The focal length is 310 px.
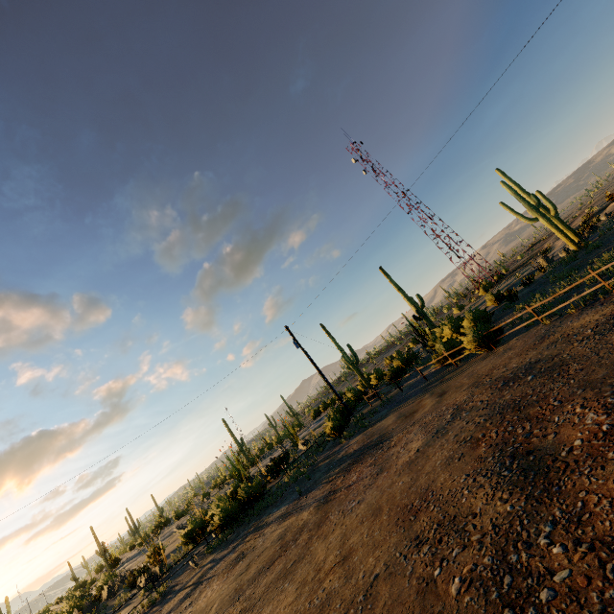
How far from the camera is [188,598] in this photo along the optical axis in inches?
440

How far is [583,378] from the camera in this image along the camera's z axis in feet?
19.5

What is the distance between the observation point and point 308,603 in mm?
5473

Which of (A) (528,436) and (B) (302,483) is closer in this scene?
(A) (528,436)

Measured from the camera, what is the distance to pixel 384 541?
5.64 metres

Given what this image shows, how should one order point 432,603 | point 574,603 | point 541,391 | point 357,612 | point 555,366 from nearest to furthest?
point 574,603 < point 432,603 < point 357,612 < point 541,391 < point 555,366

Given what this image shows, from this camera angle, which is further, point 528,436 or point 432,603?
point 528,436

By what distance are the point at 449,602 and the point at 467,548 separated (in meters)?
0.74

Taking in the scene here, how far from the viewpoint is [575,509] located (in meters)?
3.48

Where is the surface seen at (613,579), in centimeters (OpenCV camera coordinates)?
(266, 237, 266)

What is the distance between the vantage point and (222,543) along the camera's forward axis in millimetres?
15719

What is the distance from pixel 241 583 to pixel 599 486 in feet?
31.3

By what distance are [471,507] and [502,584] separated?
59.0 inches

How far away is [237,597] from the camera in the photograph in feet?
27.0

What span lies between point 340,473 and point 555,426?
30.4ft

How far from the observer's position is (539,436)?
5168 mm

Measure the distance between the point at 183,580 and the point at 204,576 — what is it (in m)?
2.96

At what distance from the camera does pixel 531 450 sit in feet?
16.4

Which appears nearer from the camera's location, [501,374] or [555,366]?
[555,366]

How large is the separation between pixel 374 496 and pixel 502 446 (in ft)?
11.7

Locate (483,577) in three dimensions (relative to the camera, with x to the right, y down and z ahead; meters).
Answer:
(2.03, 3.11, 3.54)

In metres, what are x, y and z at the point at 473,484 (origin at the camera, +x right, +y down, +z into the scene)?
(2.85, 3.03, 5.25)

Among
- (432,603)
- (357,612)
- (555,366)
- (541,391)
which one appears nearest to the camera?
(432,603)
